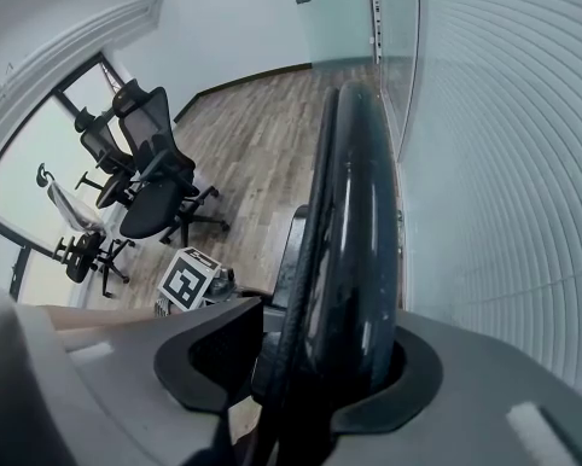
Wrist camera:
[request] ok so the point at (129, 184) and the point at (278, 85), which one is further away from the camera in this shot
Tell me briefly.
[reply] The point at (278, 85) is further.
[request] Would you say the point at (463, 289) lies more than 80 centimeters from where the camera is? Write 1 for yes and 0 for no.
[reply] 0
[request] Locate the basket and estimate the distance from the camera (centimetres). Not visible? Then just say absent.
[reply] absent
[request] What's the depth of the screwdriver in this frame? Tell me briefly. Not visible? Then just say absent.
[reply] absent
